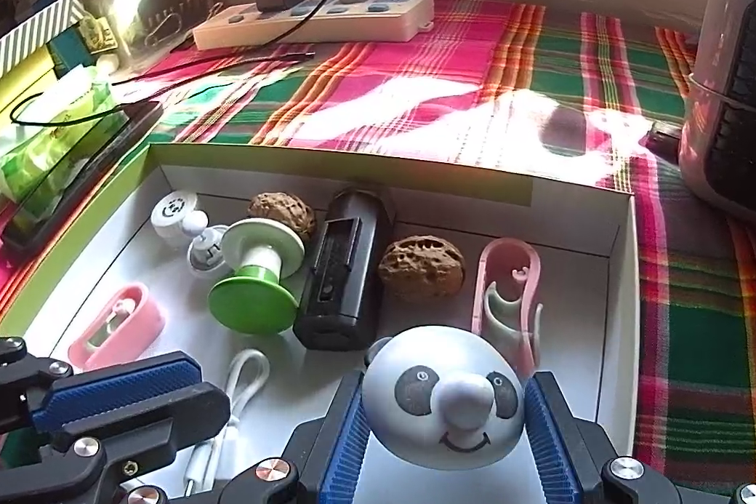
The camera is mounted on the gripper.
Prompt: width of the grey panda-faced ball? Measure in millimeters. Number only.
Response: 41

Prompt: What's the camera's distance to the grey panda-faced ball? Measure in millimeters. Number only.
Response: 103

